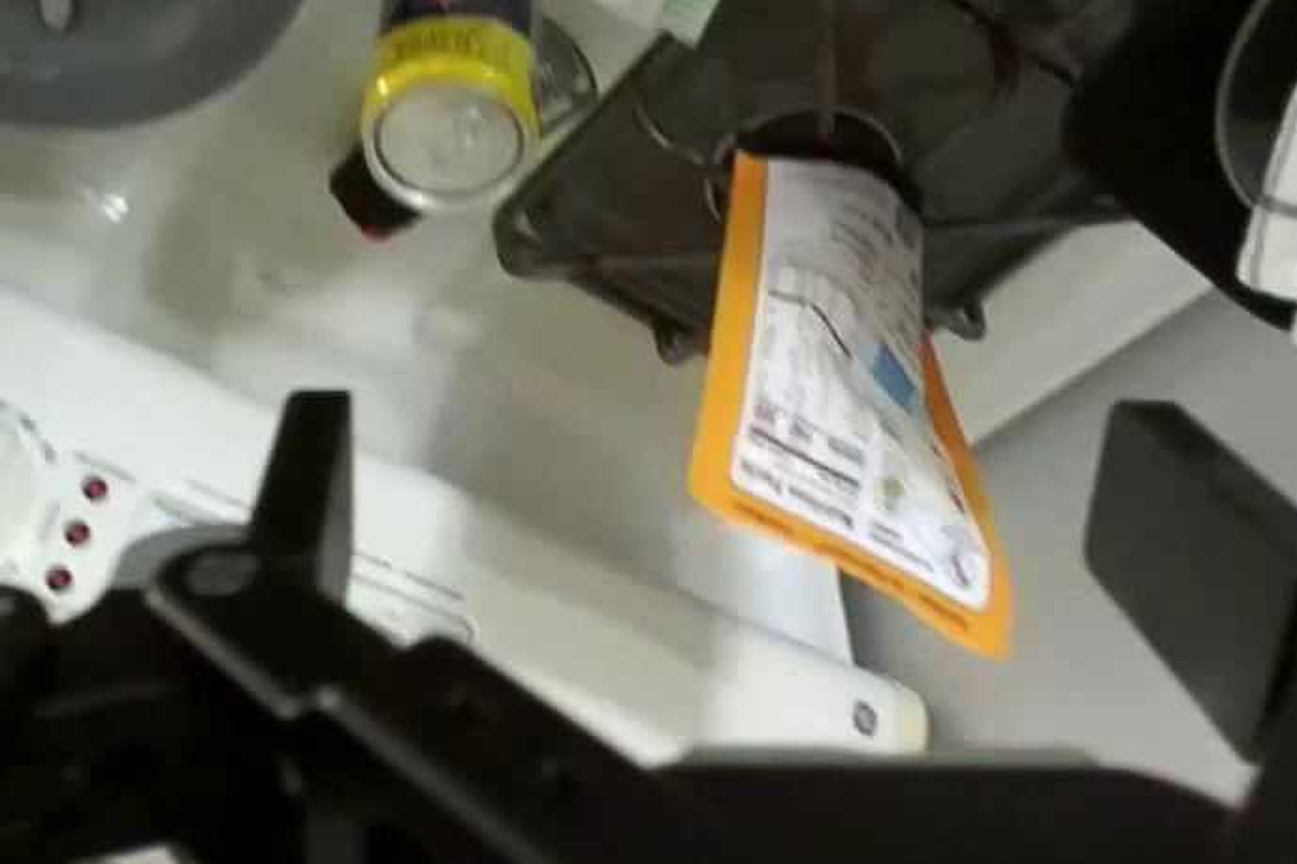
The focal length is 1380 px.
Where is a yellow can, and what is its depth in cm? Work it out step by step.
Pixel: (447, 113)
Endpoints: (379, 39), (533, 39)
Apparent size = 533 - 379 = 154 px
Actual size: about 5.0 cm
Distance = focal length * actual size / apparent size = 1380 * 5.0 / 154 = 44.8 cm
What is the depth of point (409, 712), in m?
0.09
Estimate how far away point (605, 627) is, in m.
0.60
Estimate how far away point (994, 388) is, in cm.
69.9
